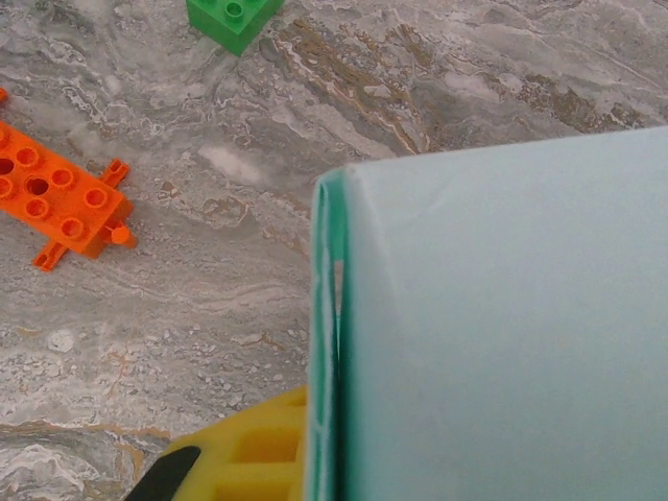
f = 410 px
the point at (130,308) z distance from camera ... 193 millimeters
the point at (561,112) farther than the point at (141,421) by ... 86 millimeters
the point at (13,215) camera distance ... 171 millimeters
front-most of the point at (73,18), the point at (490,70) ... the point at (73,18)
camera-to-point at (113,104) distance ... 205 millimeters
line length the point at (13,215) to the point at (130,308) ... 61 millimeters
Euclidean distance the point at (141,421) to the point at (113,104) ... 155 millimeters
